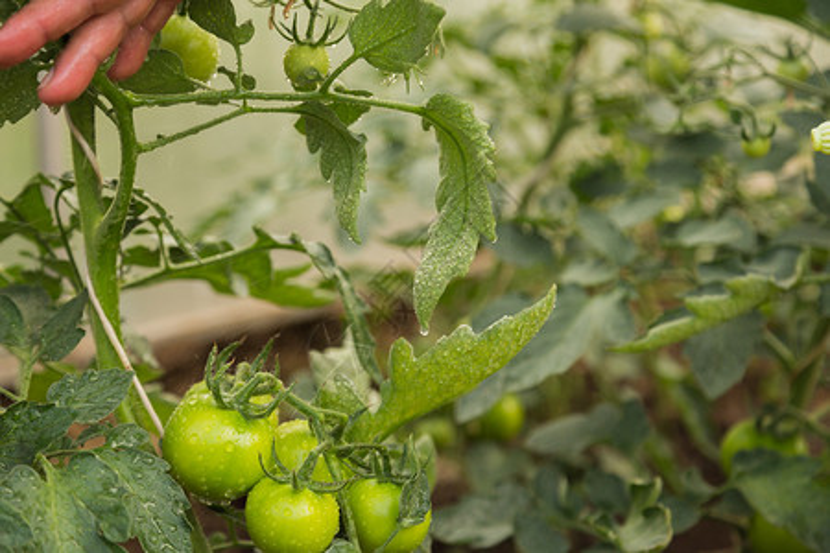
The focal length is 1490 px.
(1) Q: distance between the surface at x=43, y=461 and the green tomato at x=214, y=447?
Solution: 2.7 in.
(2) How far do you reckon the green leaf at x=456, y=200 is from the tomato calyx at x=244, y=384?
Solution: 4.7 in.
(3) Please tell me the depth of the green tomato at x=214, y=447 as seen from the camera.
Solution: 24.3 in.
(4) The surface at x=355, y=463 closer than 50 in to the lens? Answer yes or no.
Solution: Yes.
